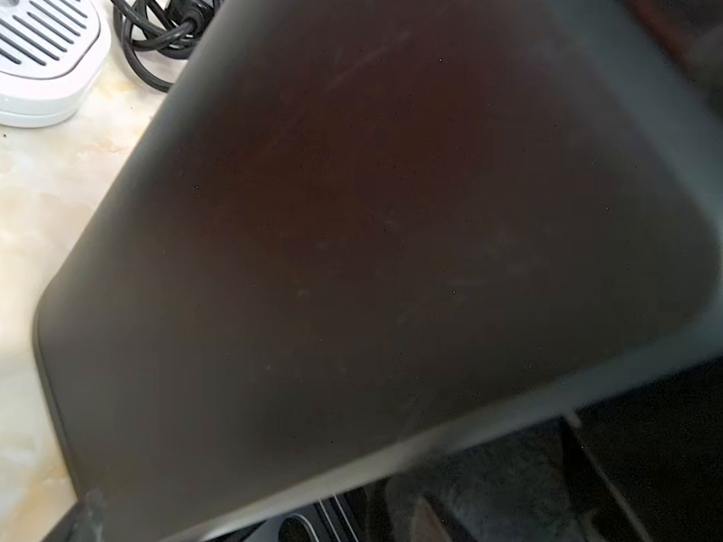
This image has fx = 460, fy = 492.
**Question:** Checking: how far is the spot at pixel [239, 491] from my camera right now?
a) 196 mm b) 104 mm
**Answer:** b

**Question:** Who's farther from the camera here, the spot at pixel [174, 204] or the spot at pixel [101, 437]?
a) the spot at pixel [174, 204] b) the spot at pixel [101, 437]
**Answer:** b

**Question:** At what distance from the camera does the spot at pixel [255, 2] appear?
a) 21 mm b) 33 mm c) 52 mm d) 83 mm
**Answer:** d

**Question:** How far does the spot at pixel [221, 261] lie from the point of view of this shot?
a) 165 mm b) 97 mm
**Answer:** b

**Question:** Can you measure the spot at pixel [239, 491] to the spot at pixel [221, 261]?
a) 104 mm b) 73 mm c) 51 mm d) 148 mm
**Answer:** c

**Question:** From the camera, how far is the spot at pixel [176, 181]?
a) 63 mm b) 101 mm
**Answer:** b

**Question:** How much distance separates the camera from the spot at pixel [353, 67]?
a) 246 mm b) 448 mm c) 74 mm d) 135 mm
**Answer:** c

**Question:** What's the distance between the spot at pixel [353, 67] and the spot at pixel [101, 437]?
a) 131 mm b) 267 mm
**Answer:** a

